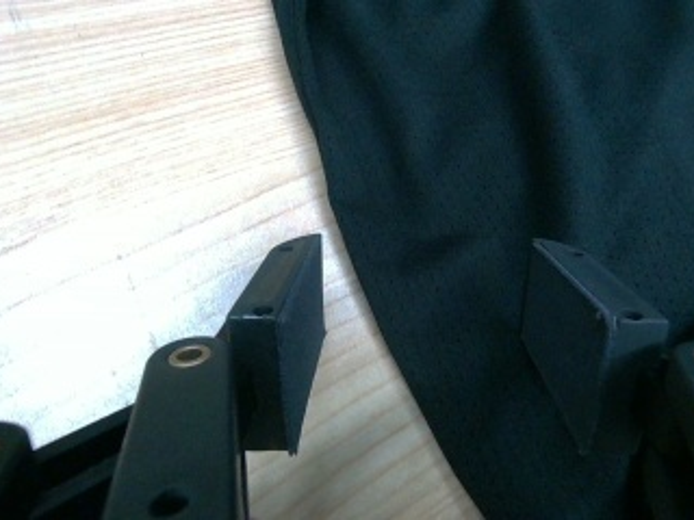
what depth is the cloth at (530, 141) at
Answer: About 13 centimetres
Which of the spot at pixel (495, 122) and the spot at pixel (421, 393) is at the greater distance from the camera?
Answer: The spot at pixel (495, 122)
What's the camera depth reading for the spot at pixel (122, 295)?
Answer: About 11 centimetres
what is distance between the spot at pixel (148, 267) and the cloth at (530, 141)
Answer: About 11 centimetres
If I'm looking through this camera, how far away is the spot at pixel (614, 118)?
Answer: About 14 centimetres
